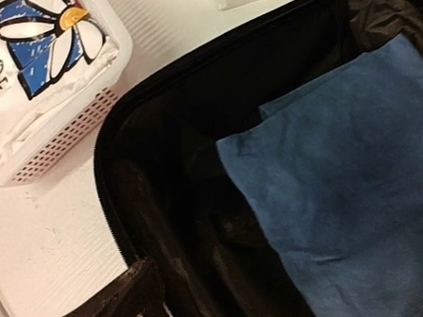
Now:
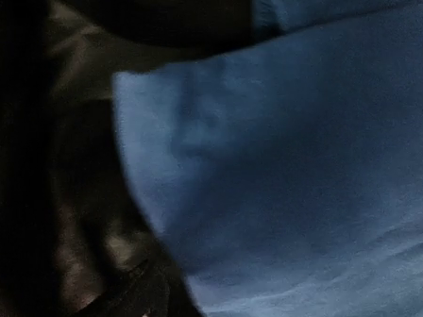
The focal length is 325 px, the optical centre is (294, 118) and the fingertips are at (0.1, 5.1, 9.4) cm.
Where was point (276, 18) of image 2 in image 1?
[266, 115]
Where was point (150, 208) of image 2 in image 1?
[245, 190]
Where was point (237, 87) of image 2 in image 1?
[255, 135]
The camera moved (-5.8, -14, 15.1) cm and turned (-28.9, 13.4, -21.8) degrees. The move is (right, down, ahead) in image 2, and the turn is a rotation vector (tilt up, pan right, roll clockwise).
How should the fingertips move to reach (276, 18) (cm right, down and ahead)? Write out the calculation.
Match in image 1: (266, 115)
Lens distortion: small
Without the rotation = (266, 115) rotated by (28.9, -13.4, 21.8) degrees = (215, -97)
Parallax in y = -97 - 18 = -115 px
Pixels from centre = -97 - 118 = -215 px
Depth = (focal length × move down - pixels from centre × move ahead) / parallax = (325 × (-14) - (-215) × 15.1) / (-115) = (-4550 - (-3246.5)) / (-115) = -1303.5 / (-115) = 11.3 cm
Right of the camera = (x - centre x) × depth / focal length = (276 - 294) × 11.3 / 325 = -0.6 cm
Down from the camera = (y - centre y) × depth / focal length = (18 - 118) × 11.3 / 325 = -3.5 cm
From the fingertips = (right, down, depth) - fingertips = (-0.6, -3.5, 11.3) - (0.1, 5.1, 9.4) = (-0.7, -8.6, 1.9) cm
Between the fingers? no
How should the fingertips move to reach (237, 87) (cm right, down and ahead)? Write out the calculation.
Match in image 1: (255, 135)
Lens distortion: small
Without the rotation = (255, 135) rotated by (28.9, -13.4, 21.8) degrees = (195, -78)
Parallax in y = -78 - 87 = -165 px
Pixels from centre = -78 - 118 = -196 px
Depth = (focal length × move down - pixels from centre × move ahead) / parallax = (325 × (-14) - (-196) × 15.1) / (-165) = (-4550 - (-2959.6)) / (-165) = -1590.4 / (-165) = 9.6 cm
Right of the camera = (x - centre x) × depth / focal length = (237 - 294) × 9.6 / 325 = -1.7 cm
Down from the camera = (y - centre y) × depth / focal length = (87 - 118) × 9.6 / 325 = -0.9 cm
From the fingertips = (right, down, depth) - fingertips = (-1.7, -0.9, 9.6) - (0.1, 5.1, 9.4) = (-1.8, -6.0, 0.2) cm
Between the fingers? no
